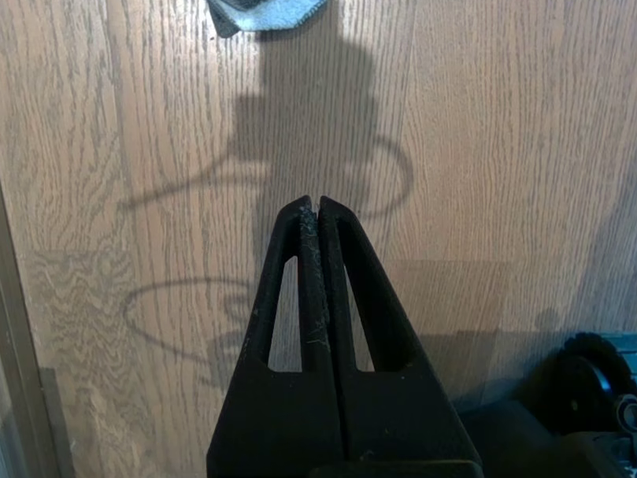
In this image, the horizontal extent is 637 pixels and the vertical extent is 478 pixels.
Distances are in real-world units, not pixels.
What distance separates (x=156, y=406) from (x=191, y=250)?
0.672 feet

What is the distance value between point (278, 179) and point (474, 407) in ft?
1.162

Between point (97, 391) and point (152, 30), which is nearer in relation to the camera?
point (152, 30)

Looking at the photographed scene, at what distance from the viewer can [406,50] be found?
0.448 m

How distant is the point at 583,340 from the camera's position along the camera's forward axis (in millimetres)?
547

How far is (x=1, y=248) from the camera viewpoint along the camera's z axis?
464 millimetres

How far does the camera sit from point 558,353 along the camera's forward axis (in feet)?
1.928

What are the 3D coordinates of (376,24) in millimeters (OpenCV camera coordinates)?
(47, -179, 438)

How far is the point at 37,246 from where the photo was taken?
1.600 feet

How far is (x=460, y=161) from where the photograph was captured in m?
0.492

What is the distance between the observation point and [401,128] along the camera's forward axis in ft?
1.557

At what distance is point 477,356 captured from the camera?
0.583m

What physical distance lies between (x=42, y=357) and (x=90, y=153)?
244 millimetres

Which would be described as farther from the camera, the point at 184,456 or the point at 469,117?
the point at 184,456

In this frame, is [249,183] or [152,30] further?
[249,183]

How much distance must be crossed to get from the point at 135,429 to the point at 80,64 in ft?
1.344

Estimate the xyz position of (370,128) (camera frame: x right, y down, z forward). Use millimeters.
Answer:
(45, -99, 472)

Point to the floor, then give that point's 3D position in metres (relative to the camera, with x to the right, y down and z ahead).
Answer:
(516,147), at (0.179, -0.083, 0.490)
